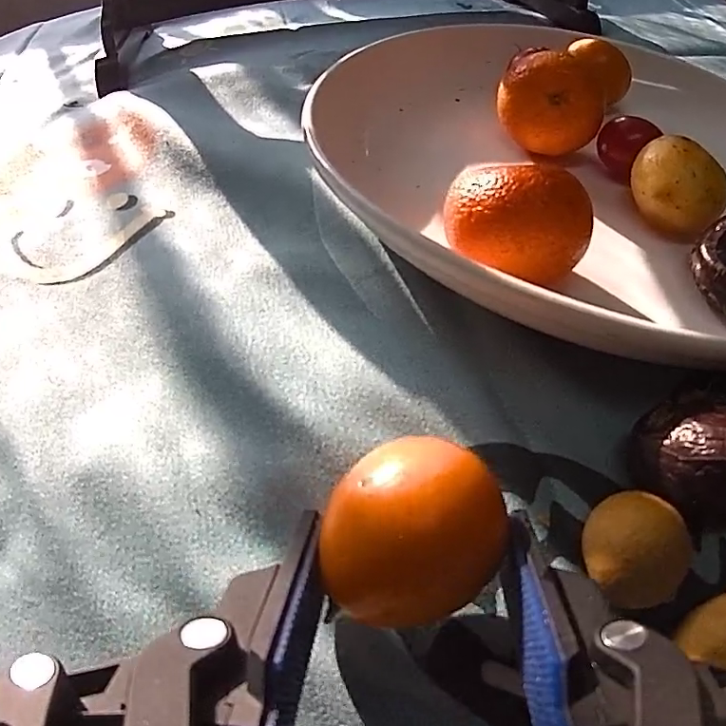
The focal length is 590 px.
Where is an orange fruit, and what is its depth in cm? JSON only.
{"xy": [411, 527], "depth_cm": 10.1}
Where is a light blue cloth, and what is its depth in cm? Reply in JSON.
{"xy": [30, 391], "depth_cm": 15.3}
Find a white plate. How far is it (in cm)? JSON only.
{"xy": [383, 144], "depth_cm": 23.2}
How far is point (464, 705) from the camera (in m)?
0.110
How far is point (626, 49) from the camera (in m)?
0.289
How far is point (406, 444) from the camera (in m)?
0.115
